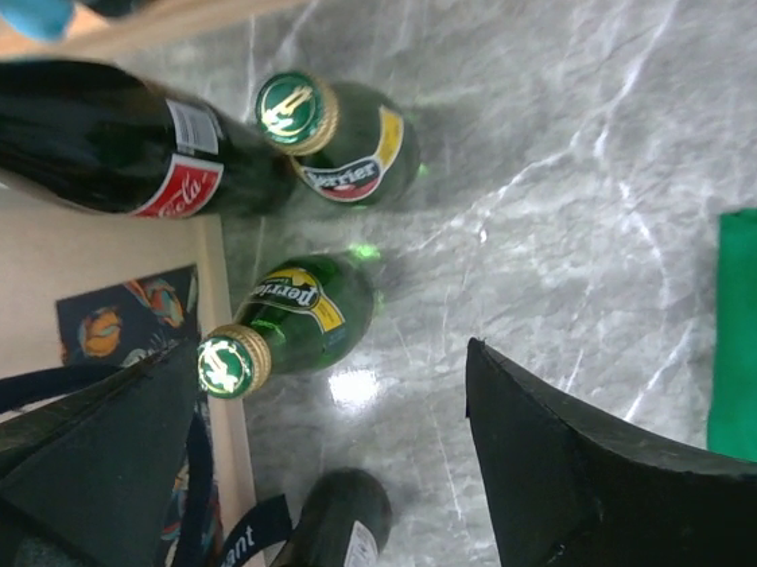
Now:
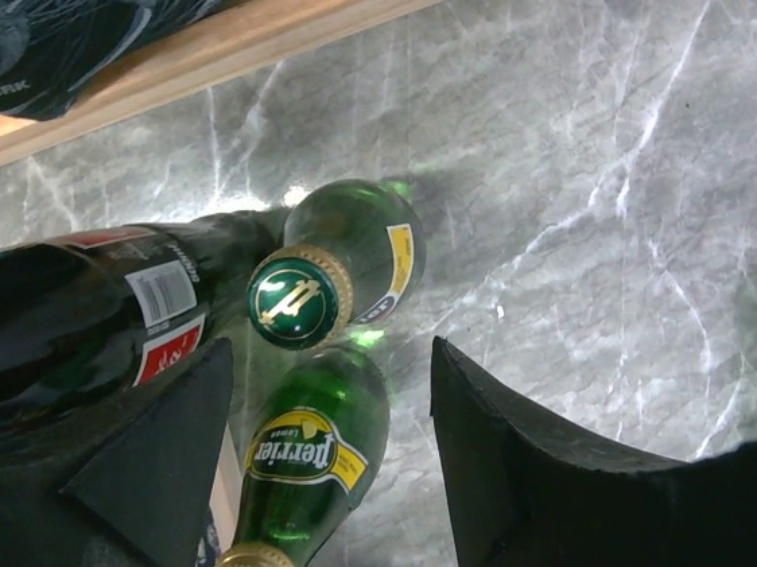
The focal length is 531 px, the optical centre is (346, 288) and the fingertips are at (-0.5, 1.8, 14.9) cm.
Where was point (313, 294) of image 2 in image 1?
[306, 99]
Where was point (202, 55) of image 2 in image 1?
out of view
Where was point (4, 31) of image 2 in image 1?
out of view
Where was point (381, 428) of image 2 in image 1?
[362, 318]
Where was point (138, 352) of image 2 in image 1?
[166, 163]
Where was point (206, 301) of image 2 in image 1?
[226, 162]
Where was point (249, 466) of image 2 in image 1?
[246, 298]
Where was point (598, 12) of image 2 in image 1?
out of view
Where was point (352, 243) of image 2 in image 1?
[349, 101]
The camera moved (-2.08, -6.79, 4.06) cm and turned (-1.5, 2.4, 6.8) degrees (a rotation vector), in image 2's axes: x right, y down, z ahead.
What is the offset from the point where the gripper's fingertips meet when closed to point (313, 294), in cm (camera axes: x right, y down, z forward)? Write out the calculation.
Match in image 1: (306, 99)
Lens distortion: small
Corrected for the turn = (306, 99) rotated by (1.5, -2.4, -6.8) degrees = (260, 90)
Disparity in y = 90 - 294 = -204 px
Pixels from centre = 90 - 288 = -198 px
Depth = (focal length * move down - pixels from centre * move ahead) / disparity = (531 * (-6.79) - (-198) * 4.06) / (-204) = (-3605.49 - (-803.88)) / (-204) = -2801.61 / (-204) = 13.7 cm
Right of the camera = (x - centre x) * depth / focal length = (313 - 346) * 13.7 / 531 = -0.9 cm
Down from the camera = (y - centre y) * depth / focal length = (294 - 288) * 13.7 / 531 = 0.2 cm
Offset = (right, down, depth) - fingertips = (-0.9, 0.2, 13.7) - (-0.5, 1.8, 14.9) = (-0.4, -1.6, -1.2) cm
Would the fingertips close on that exact spot? no
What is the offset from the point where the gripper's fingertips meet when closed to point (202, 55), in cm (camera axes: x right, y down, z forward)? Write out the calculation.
Match in image 1: out of view, so can't triangulate
Estimated depth ≈ 26.7 cm
Right of the camera = (x - centre x) * depth / focal length = (202 - 346) * 26.7 / 531 = -7.2 cm
Down from the camera = (y - centre y) * depth / focal length = (55 - 288) * 26.7 / 531 = -11.7 cm
Offset = (right, down, depth) - fingertips = (-7.2, -11.7, 26.7) - (-0.5, 1.8, 14.9) = (-6.7, -13.5, 11.8) cm
Would the fingertips close on that exact spot? no
